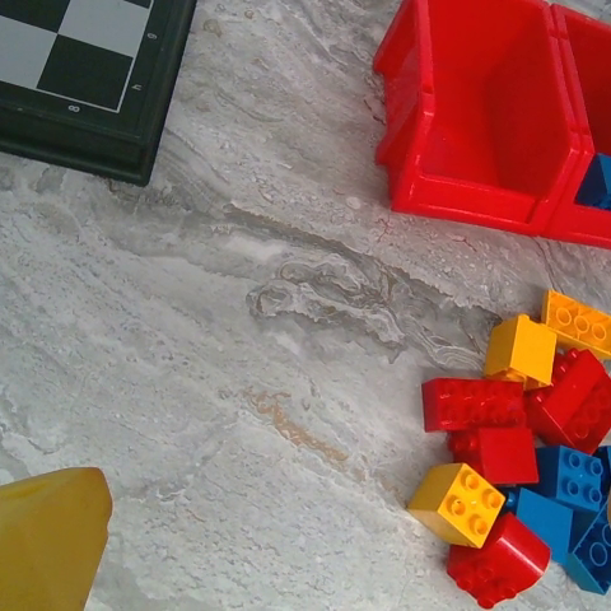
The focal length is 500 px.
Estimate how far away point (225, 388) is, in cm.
28.2
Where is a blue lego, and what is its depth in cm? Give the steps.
Location: (570, 474)
Edge pixels: (538, 467), (600, 488)
Size in the image = √((600 - 538)² + (488 - 467)²) = 65 px
Physical size ≈ 3.8 cm
Distance from the camera = focal length × physical size / size in the image = 500 × 3.8 / 65 = 29.2 cm
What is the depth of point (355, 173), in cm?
36.4
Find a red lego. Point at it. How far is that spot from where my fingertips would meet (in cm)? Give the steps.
Where the fingertips would meet: at (356, 494), depth ≈ 9.3 cm
Red lego: at (494, 572), depth ≈ 26.6 cm
Forward = object depth - fingertip depth = 26.6 - 9.3 = 17.3 cm
Right of the fingertips ≈ 7.6 cm
Down from the fingertips ≈ 10.8 cm
Total distance = √(forward² + right² + down²) = √(17.3² + 7.6² + 10.8²) = 21.8 cm
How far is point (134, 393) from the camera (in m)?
0.265
